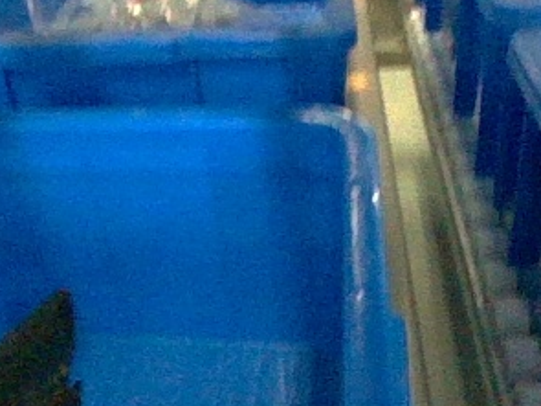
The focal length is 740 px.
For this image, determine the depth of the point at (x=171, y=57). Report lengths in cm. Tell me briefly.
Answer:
The range from the camera to the point at (x=171, y=57) is 46.8 cm.
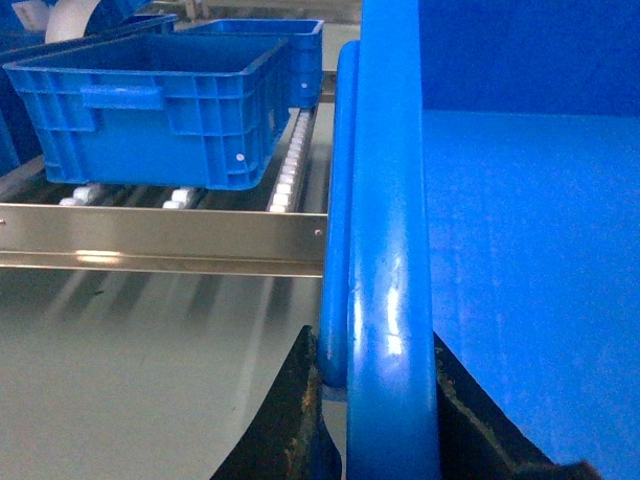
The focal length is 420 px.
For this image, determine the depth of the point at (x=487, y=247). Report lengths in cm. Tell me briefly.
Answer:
The range from the camera to the point at (x=487, y=247) is 25.4 cm.
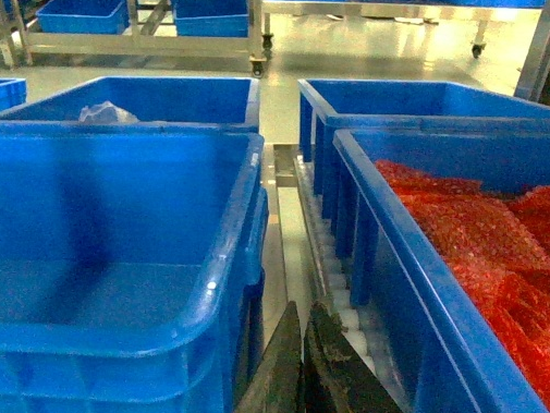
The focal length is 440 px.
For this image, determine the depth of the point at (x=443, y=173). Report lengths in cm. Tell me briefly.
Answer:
The range from the camera to the point at (x=443, y=173) is 56.7 cm.
